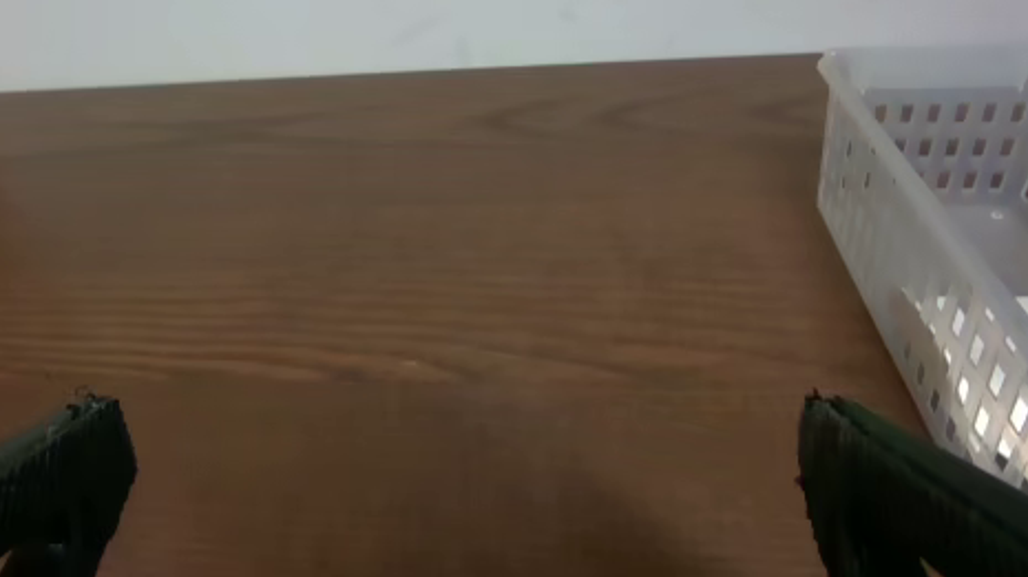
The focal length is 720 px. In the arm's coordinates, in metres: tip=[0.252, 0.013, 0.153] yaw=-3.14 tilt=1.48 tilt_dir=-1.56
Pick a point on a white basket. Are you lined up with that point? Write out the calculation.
White basket: at (989, 171)
Where the gripper would land if it went straight down: below the picture
Offset right in the picture ≈ 0.276 m
Offset up in the picture ≈ 0.270 m
Picture right, in the arm's axes = (cos(yaw), sin(yaw)) = (cos(-3.14), sin(-3.14)) = (-1.000, -0.002)
Picture up, in the arm's axes = (-sin(yaw), cos(yaw)) = (0.002, -1.000)
Move = offset right × picture right + offset up × picture up = 0.276 × (-1.000, -0.002) + 0.270 × (0.002, -1.000) = (-0.275, -0.271) m
Target = tip + move = (0.252, 0.013) + (-0.275, -0.271) = (-0.023, -0.258) m
Length of the move = √((-0.275)² + (-0.271)²) = 0.386 m
Lined up (within 0.02 m)? 0.386 ≥ 0.02, so no
